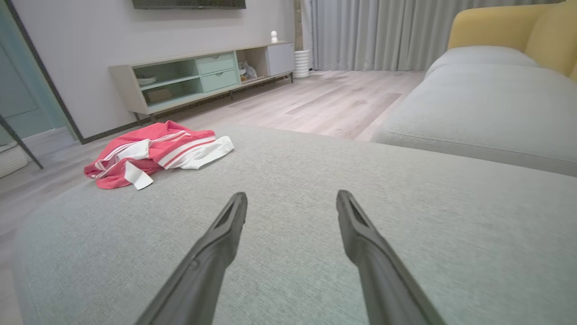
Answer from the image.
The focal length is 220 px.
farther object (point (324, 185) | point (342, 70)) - Point (342, 70).
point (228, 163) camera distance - 36.5 cm.
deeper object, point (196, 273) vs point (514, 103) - Point (514, 103).
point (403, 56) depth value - 303.6 cm.
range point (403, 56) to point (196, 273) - 381.4 cm.
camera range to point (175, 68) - 204.6 cm.
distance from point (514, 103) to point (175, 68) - 237.7 cm.
